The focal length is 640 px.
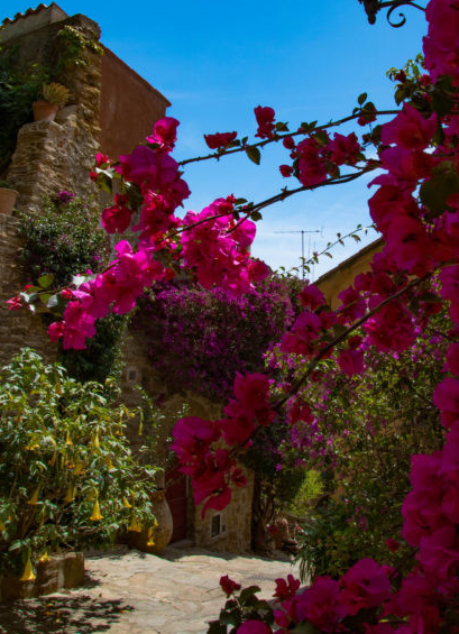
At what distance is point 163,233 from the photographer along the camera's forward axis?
1.56 m

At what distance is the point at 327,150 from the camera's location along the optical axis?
156cm

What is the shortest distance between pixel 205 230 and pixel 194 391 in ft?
30.7

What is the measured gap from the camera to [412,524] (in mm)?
775

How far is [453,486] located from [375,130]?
108cm

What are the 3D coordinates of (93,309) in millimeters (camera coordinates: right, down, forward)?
(-333, -26, 1644)

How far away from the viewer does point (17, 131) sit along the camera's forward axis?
1046 cm

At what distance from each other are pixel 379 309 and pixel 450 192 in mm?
527

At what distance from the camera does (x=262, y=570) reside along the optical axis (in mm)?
8747

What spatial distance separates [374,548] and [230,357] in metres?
7.56

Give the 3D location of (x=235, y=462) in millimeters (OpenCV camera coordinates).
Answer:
(12, 230, 1091)

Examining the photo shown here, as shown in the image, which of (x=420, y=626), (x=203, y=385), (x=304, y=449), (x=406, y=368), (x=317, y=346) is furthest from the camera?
(x=203, y=385)

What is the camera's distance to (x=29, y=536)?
6207mm

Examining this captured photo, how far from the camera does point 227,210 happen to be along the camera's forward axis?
5.06ft

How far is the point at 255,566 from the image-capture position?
30.3ft

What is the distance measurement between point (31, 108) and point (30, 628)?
7734mm

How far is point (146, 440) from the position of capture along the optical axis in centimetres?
985

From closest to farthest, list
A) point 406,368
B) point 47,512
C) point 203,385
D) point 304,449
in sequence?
point 406,368, point 304,449, point 47,512, point 203,385

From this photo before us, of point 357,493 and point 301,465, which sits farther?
point 301,465

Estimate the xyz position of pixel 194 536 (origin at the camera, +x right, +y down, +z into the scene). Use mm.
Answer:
(-518, 3459, 11084)

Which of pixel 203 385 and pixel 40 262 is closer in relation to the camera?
pixel 40 262

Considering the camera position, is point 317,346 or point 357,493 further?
point 357,493

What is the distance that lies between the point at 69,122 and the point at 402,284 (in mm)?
9934
